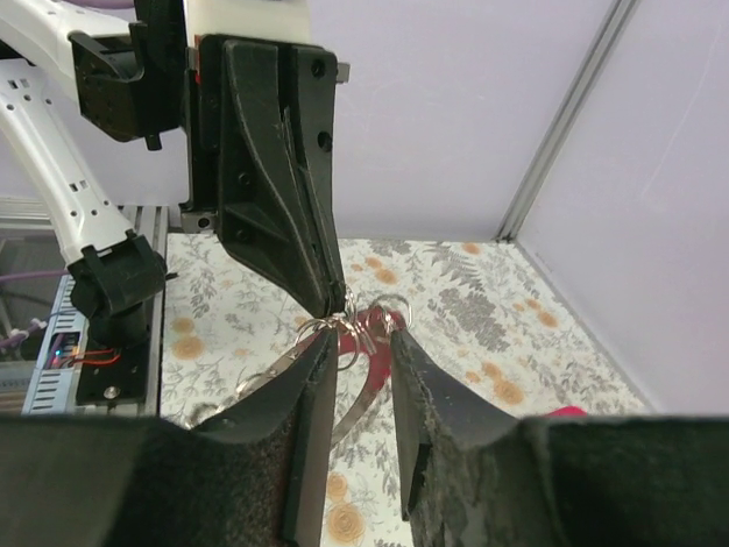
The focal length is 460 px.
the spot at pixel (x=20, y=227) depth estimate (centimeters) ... 68.8
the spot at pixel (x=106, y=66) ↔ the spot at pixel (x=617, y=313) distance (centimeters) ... 81.6
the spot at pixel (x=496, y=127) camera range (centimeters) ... 87.9
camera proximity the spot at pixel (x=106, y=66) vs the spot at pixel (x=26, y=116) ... spot at pixel (x=106, y=66)
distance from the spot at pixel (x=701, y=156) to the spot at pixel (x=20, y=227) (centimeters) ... 102.2
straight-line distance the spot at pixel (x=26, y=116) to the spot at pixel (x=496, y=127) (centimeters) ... 74.1
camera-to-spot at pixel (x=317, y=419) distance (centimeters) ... 10.2
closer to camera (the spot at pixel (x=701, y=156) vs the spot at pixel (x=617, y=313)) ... spot at pixel (x=701, y=156)
